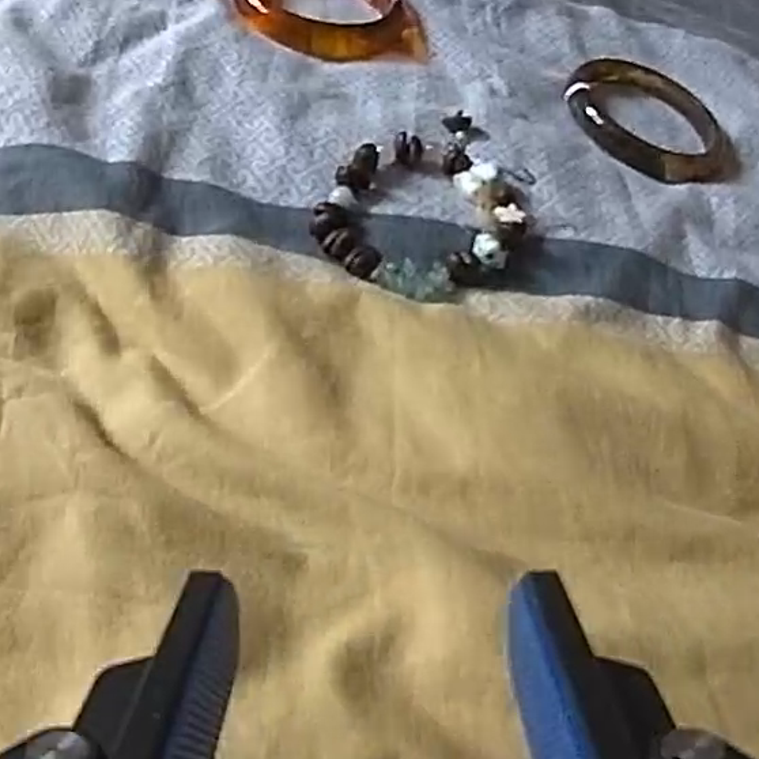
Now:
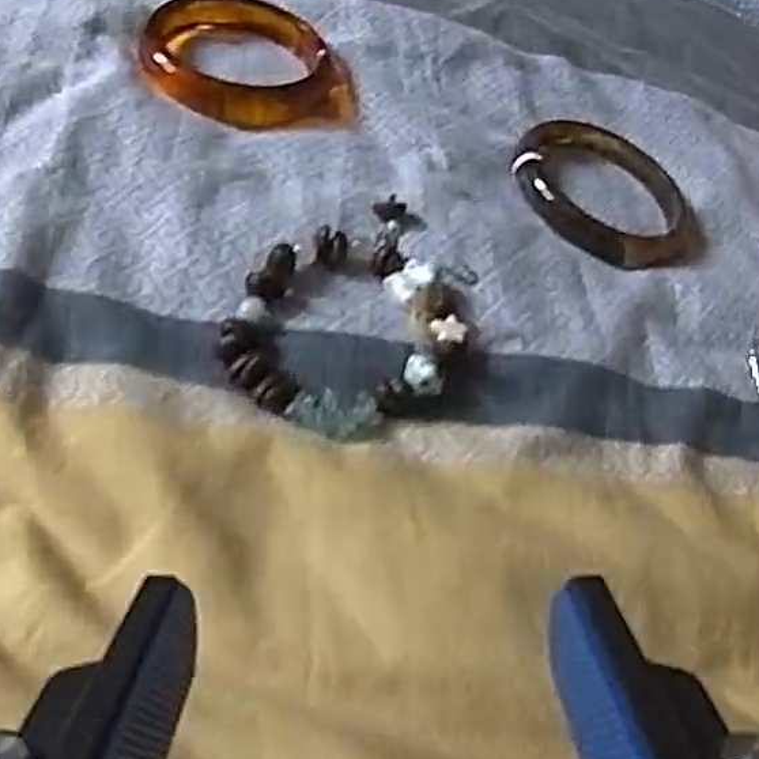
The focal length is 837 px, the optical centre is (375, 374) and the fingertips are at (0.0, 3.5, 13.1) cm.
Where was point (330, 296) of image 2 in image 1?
[408, 189]
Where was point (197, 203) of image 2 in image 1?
[292, 115]
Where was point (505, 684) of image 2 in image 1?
[562, 493]
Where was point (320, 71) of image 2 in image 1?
[393, 15]
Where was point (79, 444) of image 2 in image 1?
[195, 295]
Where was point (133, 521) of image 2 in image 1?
[243, 355]
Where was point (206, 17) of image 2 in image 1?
out of view
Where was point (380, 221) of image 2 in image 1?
[449, 131]
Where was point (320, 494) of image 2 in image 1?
[401, 338]
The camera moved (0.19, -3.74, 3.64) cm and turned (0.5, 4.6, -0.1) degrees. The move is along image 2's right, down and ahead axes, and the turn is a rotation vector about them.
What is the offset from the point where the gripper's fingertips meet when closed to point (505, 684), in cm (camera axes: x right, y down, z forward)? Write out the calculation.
Match in image 1: (562, 493)
Lens distortion: too large to triangulate
Depth ≈ 18.2 cm
Right of the camera ≈ 3.0 cm
Down from the camera ≈ 7.2 cm
From the fingertips = (right, down, depth) − fingertips = (3.0, 7.2, 18.2) − (0.0, 3.5, 13.1) = (3.0, 3.7, 5.1) cm
Between the fingers? no
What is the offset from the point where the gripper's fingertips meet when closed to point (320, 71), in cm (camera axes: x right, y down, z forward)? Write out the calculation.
Match in image 1: (393, 15)
Lens distortion: too large to triangulate
Depth ≈ 29.8 cm
Right of the camera ≈ -2.1 cm
Down from the camera ≈ -11.3 cm
From the fingertips = (right, down, depth) − fingertips = (-2.1, -11.3, 29.8) − (0.0, 3.5, 13.1) = (-2.1, -14.8, 16.7) cm
Between the fingers? no
